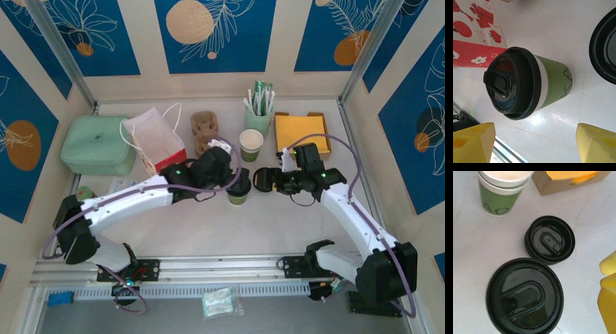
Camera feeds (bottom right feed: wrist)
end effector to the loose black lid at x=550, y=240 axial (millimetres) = 202
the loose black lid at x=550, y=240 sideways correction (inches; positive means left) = -2.4
